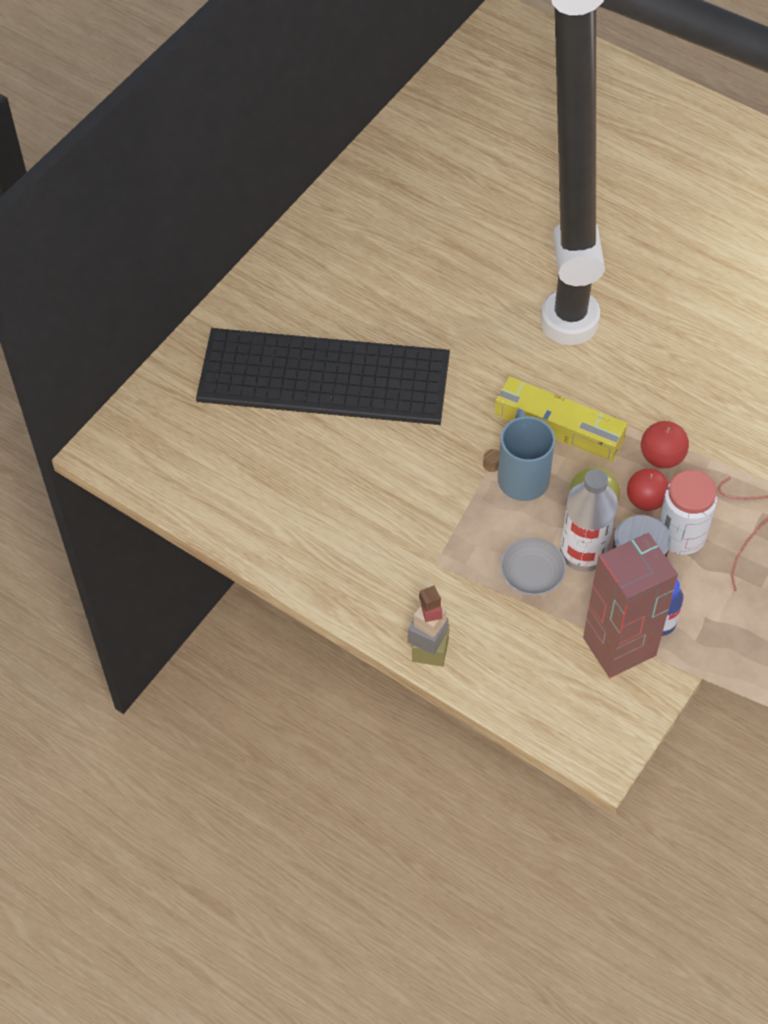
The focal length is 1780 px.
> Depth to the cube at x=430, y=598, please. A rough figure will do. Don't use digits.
seven feet
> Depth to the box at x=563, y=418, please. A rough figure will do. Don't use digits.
eight feet
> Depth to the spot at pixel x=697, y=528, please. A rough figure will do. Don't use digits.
eight feet
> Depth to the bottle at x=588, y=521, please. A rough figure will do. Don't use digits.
eight feet
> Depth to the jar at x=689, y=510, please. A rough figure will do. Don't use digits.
eight feet
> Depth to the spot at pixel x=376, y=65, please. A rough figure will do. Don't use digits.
nine feet
